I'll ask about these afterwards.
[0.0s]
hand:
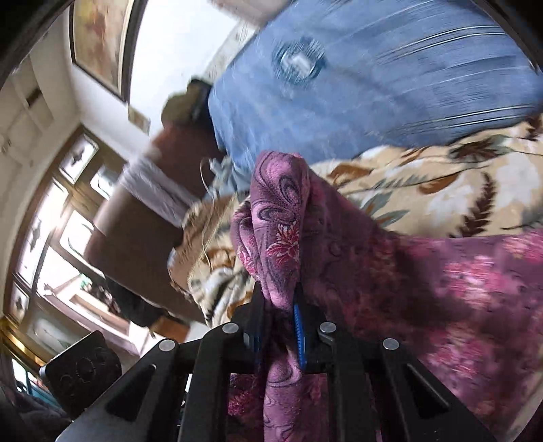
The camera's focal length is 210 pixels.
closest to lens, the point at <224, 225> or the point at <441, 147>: the point at <441, 147>
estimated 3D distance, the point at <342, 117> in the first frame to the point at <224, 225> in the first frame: 477 millimeters
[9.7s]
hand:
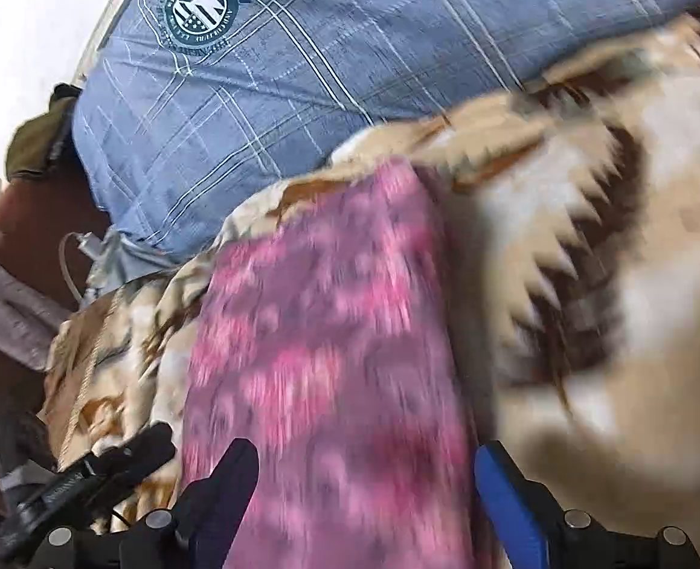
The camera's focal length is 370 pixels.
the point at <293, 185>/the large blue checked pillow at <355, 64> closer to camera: the large blue checked pillow at <355, 64>
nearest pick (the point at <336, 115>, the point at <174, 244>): the point at <336, 115>
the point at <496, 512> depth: 83 millimeters
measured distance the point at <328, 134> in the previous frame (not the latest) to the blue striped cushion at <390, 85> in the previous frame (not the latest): 215 millimeters
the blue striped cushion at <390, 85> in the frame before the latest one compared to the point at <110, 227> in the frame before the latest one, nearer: the blue striped cushion at <390, 85> in the frame before the latest one
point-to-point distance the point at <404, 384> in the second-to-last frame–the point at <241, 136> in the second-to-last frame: 766 millimeters
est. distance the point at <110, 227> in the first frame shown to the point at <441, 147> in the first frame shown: 1057 millimeters
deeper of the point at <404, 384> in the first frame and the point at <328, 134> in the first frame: the point at <328, 134> in the first frame
